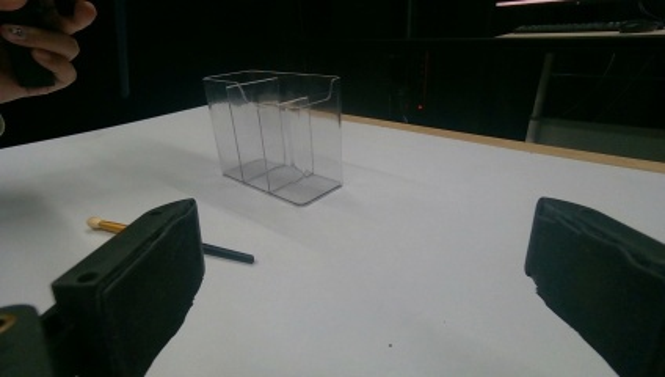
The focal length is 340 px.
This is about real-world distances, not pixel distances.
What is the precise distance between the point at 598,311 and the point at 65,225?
354mm

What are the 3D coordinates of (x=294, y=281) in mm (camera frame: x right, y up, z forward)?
(-23, -58, 211)

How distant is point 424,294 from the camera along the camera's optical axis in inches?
7.70

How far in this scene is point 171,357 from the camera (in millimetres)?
165

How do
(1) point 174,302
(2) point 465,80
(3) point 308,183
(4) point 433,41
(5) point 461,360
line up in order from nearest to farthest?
(1) point 174,302 → (5) point 461,360 → (3) point 308,183 → (4) point 433,41 → (2) point 465,80

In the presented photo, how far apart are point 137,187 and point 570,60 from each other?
1.769m

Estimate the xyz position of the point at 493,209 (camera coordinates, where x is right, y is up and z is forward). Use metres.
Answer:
(0.133, -0.018, 0.280)

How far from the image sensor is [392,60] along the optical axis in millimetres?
1815

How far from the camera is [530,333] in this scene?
0.168 m

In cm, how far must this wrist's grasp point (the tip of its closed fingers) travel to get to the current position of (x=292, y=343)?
9.5

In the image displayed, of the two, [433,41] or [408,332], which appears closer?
[408,332]

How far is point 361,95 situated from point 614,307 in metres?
1.821

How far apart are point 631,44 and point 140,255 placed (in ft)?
3.942

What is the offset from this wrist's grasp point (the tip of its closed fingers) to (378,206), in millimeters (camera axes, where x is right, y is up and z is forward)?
(31, -9, 180)

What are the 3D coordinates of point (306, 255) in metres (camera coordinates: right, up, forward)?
(-0.017, -0.046, 0.234)

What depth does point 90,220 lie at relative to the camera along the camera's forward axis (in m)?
0.272

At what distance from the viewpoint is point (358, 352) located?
16.2cm

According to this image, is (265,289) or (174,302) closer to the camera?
(174,302)

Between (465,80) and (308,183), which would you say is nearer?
(308,183)

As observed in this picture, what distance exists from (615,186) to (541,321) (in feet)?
0.705

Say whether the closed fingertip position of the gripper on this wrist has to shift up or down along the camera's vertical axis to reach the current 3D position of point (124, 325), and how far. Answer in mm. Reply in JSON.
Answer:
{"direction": "down", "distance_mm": 17}

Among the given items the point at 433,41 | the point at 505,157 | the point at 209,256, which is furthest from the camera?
the point at 433,41

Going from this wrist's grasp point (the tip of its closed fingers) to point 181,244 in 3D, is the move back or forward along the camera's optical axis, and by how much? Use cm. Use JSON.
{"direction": "back", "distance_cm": 3.6}

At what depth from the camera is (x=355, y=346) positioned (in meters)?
0.166

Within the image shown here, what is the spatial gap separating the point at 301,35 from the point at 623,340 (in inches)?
64.91

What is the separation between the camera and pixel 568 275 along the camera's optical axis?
0.072m

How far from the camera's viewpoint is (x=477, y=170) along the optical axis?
0.353m
